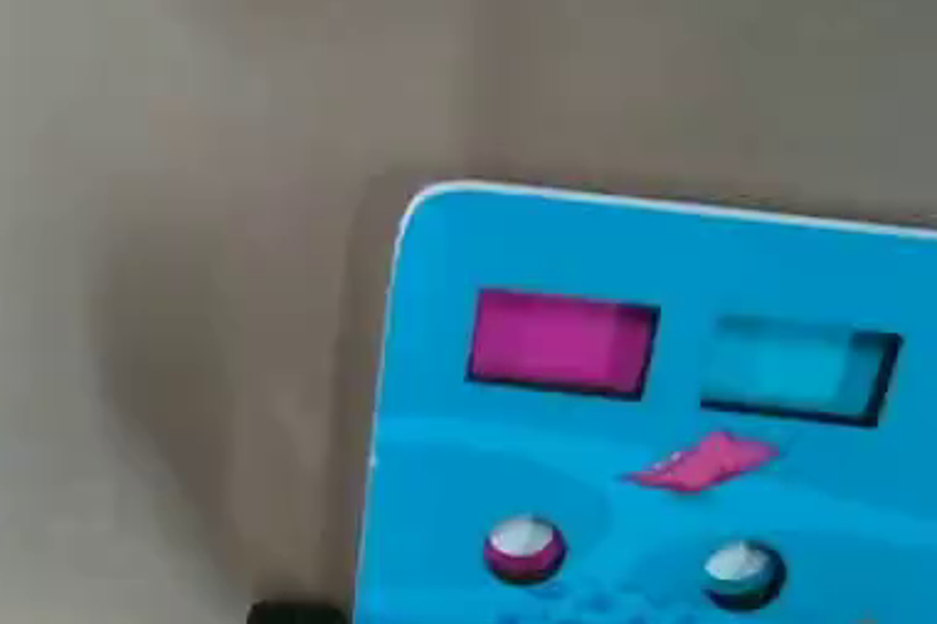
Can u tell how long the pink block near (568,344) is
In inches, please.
1.0 in
